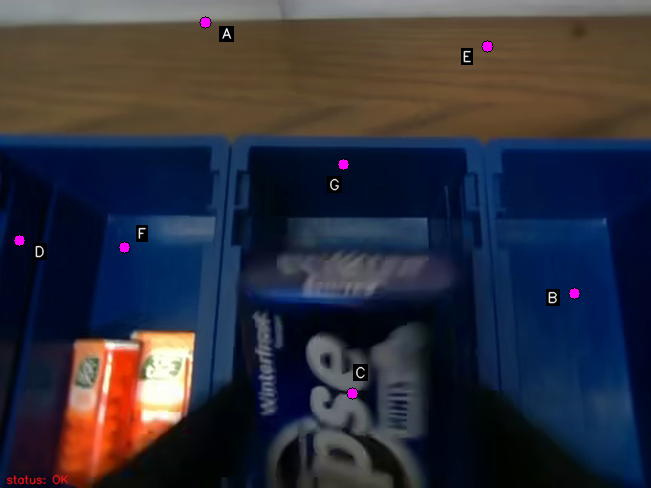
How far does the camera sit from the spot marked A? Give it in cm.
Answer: Depth: 29.9 cm.
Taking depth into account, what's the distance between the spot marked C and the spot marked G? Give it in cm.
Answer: The distance is about 13.1 cm.
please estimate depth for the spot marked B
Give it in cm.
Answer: Somewhere near 22.9 cm.
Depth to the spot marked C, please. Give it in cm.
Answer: Roughly 7.1 cm.
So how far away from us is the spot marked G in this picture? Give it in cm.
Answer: Its depth is about 18.9 cm.
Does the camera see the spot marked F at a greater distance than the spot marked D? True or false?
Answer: true
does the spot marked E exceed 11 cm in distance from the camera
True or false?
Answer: true
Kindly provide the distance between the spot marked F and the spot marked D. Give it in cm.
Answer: Just about 6.1 cm.
